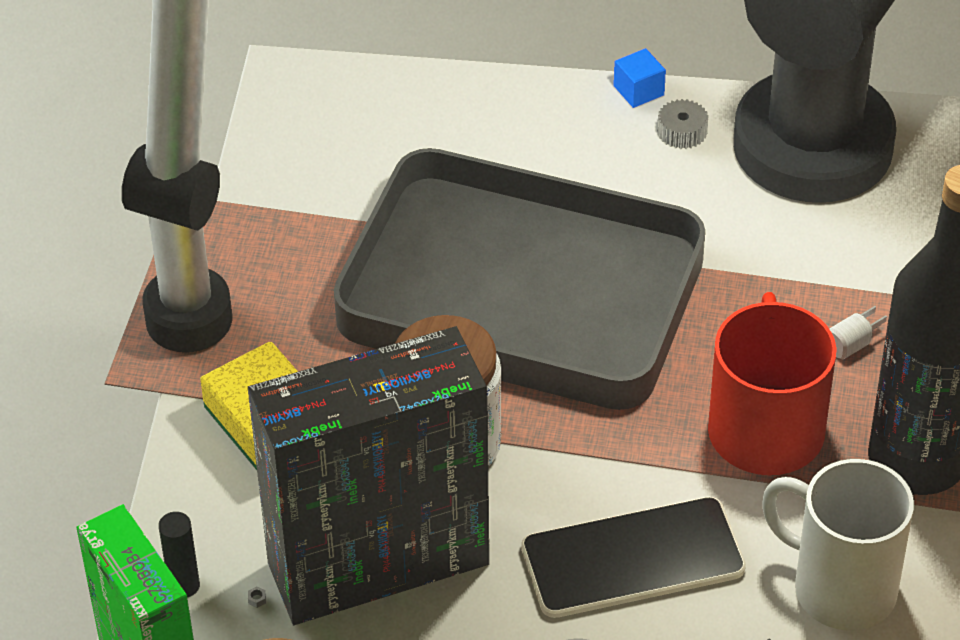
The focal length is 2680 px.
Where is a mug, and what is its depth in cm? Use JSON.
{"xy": [772, 362], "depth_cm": 207.9}
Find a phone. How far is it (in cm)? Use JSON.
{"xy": [632, 556], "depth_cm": 198.6}
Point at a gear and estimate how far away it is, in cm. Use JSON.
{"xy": [682, 124], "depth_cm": 227.6}
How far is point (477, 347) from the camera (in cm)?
198.9
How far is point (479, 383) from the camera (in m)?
1.841
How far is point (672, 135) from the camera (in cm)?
227.5
